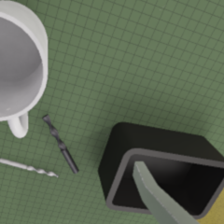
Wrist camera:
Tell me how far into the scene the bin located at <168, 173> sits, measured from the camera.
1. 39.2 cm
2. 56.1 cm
1. 39.2 cm
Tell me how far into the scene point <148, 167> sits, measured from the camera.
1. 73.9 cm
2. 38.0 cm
2. 38.0 cm
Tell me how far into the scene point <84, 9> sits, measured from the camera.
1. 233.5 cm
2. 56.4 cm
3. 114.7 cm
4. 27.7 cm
4. 27.7 cm
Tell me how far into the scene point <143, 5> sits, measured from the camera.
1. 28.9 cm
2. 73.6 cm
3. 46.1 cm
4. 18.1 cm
1. 28.9 cm
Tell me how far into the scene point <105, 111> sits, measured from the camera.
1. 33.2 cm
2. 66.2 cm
1. 33.2 cm
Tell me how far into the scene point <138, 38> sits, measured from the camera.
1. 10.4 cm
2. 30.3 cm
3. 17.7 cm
2. 30.3 cm
